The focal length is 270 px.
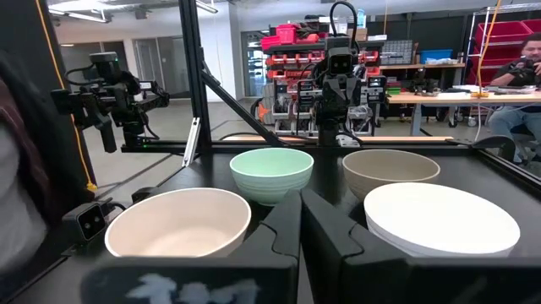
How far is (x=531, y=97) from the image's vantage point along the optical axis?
1936mm

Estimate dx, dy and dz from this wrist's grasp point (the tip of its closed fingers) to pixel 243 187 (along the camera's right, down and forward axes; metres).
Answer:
(-0.060, 0.041, 0.362)

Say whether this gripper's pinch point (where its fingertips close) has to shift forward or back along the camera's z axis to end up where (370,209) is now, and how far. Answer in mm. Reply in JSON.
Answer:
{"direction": "forward", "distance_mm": 220}

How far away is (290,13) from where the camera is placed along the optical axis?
4.521m

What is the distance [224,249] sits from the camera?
11.55 inches

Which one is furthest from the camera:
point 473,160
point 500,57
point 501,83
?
point 500,57

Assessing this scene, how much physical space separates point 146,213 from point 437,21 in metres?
4.271

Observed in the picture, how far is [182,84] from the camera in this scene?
4.916 m

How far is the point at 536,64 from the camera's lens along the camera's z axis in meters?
2.232

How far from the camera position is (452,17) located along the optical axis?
3.454 m

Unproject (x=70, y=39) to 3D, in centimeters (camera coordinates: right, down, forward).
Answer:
(-340.8, -192.6, 456.8)

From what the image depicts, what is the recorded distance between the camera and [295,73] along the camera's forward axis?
2315mm

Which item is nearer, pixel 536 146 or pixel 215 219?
pixel 215 219

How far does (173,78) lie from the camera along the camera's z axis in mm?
4903

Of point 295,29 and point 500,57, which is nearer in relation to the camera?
point 295,29

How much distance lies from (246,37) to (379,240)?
202.12 inches

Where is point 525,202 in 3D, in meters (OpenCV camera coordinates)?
(0.440, 0.086, 0.467)

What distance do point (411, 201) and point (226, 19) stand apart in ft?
16.405

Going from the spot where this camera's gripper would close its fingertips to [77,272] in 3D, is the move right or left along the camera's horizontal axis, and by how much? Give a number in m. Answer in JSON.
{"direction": "left", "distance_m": 0.265}

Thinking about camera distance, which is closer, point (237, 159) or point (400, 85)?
point (237, 159)

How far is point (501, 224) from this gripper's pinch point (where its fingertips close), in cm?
30.1

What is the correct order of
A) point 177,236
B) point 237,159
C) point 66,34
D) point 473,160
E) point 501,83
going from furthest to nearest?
point 66,34, point 501,83, point 473,160, point 237,159, point 177,236

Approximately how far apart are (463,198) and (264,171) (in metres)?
0.332

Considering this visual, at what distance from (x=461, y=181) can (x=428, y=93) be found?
2060 mm

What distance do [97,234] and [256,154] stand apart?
30.3 cm

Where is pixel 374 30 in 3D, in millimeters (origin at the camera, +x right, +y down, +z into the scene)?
(1474, -1739, 3857)

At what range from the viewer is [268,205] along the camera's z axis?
0.483 meters
